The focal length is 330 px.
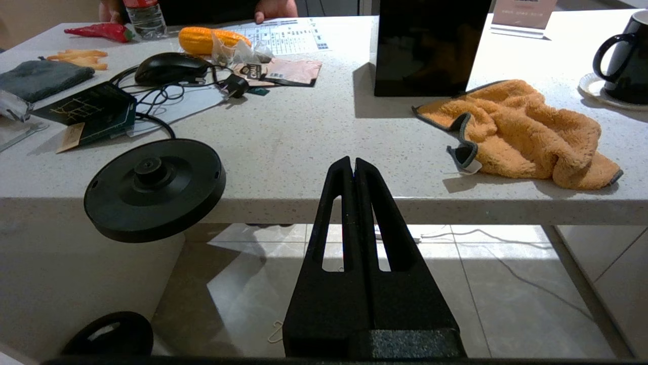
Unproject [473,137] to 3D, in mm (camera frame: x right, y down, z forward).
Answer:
(173, -57, 380)

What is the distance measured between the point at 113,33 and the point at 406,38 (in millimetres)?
618

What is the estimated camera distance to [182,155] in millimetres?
354

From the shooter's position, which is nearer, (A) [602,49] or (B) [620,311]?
(A) [602,49]

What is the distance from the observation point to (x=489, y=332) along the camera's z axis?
109.4cm

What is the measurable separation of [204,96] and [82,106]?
0.513ft

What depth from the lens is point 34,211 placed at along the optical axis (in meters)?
0.346

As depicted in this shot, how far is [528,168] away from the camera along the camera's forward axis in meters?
0.347

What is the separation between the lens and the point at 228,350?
3.618 ft

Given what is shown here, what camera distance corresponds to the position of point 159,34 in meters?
0.707

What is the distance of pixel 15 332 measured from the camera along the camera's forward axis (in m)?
0.674

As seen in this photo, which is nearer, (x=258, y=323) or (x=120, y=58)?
(x=120, y=58)

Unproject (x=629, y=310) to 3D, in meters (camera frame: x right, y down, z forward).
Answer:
(0.941, 0.384, 1.004)

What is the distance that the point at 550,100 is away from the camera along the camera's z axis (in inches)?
18.14

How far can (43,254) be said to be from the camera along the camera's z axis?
2.492ft

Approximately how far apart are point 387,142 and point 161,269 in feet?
3.800

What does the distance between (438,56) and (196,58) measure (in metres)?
0.388

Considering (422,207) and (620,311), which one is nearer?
(422,207)

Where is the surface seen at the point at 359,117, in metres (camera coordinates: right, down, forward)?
(0.047, -0.094, 0.450)

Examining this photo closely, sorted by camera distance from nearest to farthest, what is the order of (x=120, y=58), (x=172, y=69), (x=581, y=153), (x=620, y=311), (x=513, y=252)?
1. (x=581, y=153)
2. (x=172, y=69)
3. (x=120, y=58)
4. (x=620, y=311)
5. (x=513, y=252)

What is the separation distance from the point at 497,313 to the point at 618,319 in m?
0.353

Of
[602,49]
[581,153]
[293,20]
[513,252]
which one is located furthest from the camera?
[513,252]

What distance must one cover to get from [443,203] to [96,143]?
1.361ft
